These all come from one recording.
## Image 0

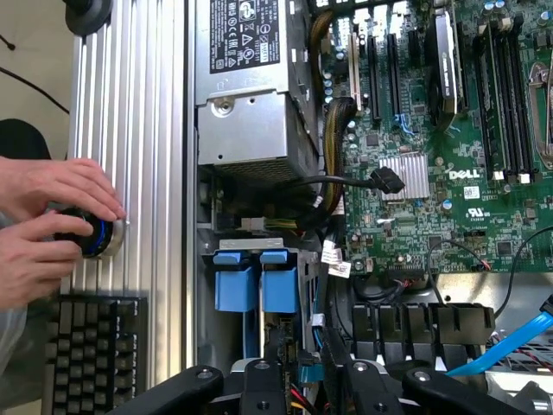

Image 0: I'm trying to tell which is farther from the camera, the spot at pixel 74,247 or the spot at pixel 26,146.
In terms of distance to the camera, between the spot at pixel 74,247 and the spot at pixel 26,146 the larger belongs to the spot at pixel 26,146.

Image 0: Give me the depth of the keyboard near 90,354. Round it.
The keyboard near 90,354 sits 15 inches from the camera.

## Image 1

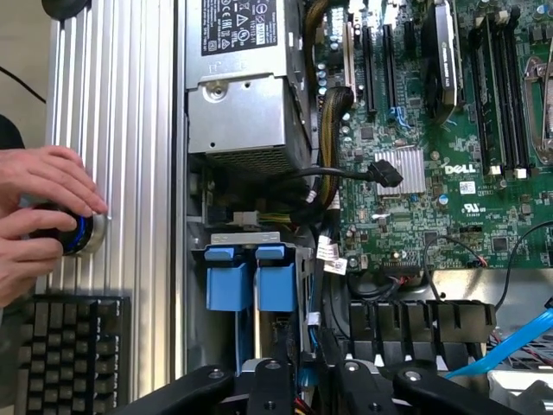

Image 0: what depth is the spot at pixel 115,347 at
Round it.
The depth of the spot at pixel 115,347 is 15 inches.

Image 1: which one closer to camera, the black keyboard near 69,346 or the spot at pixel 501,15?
Comparing the black keyboard near 69,346 and the spot at pixel 501,15, the smaller distance from the camera belongs to the spot at pixel 501,15.

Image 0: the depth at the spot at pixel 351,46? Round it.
The depth of the spot at pixel 351,46 is 14 inches.

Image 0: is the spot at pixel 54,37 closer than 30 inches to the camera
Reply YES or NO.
NO.

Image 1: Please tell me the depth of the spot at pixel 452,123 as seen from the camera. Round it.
The distance between the lens and the spot at pixel 452,123 is 13 inches.

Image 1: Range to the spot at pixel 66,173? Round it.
Measured from the camera, the spot at pixel 66,173 is 15 inches away.

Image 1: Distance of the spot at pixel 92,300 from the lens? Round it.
The camera sees the spot at pixel 92,300 at a depth of 15 inches.

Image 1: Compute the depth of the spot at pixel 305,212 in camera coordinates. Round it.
The depth of the spot at pixel 305,212 is 11 inches.

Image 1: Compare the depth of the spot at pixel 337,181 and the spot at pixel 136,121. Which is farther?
Between the spot at pixel 136,121 and the spot at pixel 337,181, the one that lies farther from the camera is the spot at pixel 136,121.

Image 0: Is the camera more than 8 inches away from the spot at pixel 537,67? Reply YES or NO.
YES.

